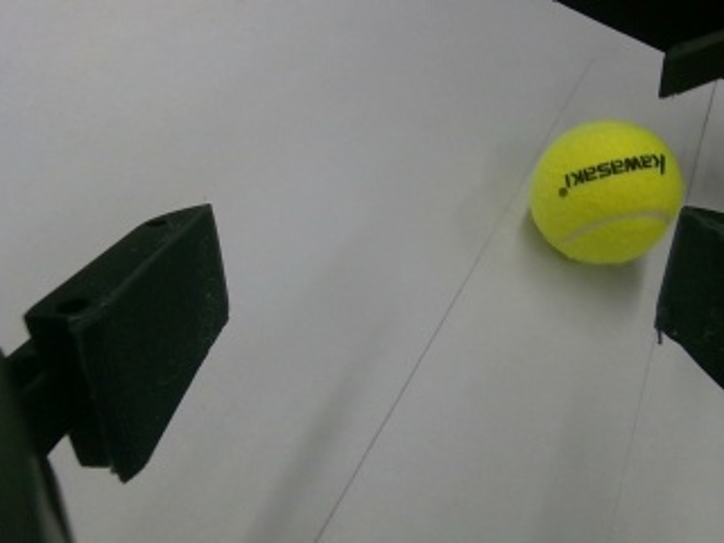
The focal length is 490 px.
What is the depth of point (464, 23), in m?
0.360
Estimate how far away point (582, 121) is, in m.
0.321
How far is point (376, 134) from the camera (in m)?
0.269
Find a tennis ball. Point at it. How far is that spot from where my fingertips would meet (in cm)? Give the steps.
Where the fingertips would meet: at (433, 250), depth ≈ 10.8 cm
Tennis ball: at (607, 195), depth ≈ 20.3 cm
Ahead = object depth - fingertip depth = 20.3 - 10.8 = 9.5 cm
Right of the fingertips ≈ 7.7 cm
Down from the fingertips ≈ -2.7 cm
Total distance = √(ahead² + right² + down²) = √(9.5² + 7.7² + (-2.7)²) = 12.5 cm
